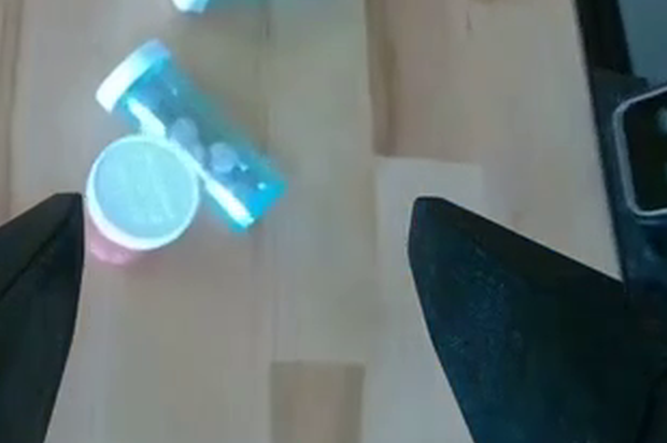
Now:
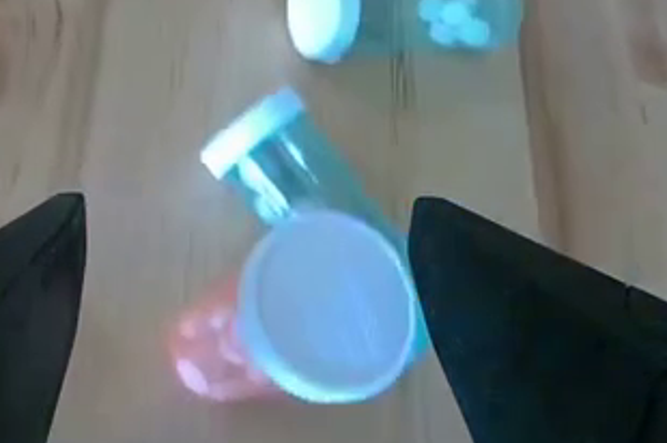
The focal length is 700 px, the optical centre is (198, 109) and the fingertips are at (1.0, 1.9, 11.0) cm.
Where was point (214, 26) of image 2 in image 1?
out of view
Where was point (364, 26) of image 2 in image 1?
out of view
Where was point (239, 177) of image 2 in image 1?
[127, 108]
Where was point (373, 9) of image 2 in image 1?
out of view
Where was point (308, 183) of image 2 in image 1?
[176, 109]
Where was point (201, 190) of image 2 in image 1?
[101, 119]
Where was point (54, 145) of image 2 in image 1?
out of view
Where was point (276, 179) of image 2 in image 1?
[153, 108]
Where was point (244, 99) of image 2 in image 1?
[128, 49]
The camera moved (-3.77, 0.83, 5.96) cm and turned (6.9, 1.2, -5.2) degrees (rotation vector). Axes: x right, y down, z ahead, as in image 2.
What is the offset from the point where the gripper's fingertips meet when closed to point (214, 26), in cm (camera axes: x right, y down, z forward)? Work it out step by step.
Same point in image 1: out of view, so can't triangulate
Estimated depth: about 18.9 cm
Right of the camera = (x - centre x) * depth / focal length = (214 - 198) * 18.9 / 700 = 0.4 cm
Down from the camera = (y - centre y) * depth / focal length = (26 - 109) * 18.9 / 700 = -2.2 cm
Offset = (right, down, depth) - fingertips = (0.4, -2.2, 18.9) - (1.0, 1.9, 11.0) = (-0.6, -4.1, 7.9) cm
If I closed now, would that point be between the fingertips? no
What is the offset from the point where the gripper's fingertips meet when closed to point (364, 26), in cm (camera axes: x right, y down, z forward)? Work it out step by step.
Same point in image 1: out of view, so can't triangulate
Estimated depth: about 18.5 cm
Right of the camera = (x - centre x) * depth / focal length = (364 - 198) * 18.5 / 700 = 4.4 cm
Down from the camera = (y - centre y) * depth / focal length = (26 - 109) * 18.5 / 700 = -2.2 cm
Offset = (right, down, depth) - fingertips = (4.4, -2.2, 18.5) - (1.0, 1.9, 11.0) = (3.4, -4.1, 7.5) cm
If I closed now, would that point be between the fingertips? no
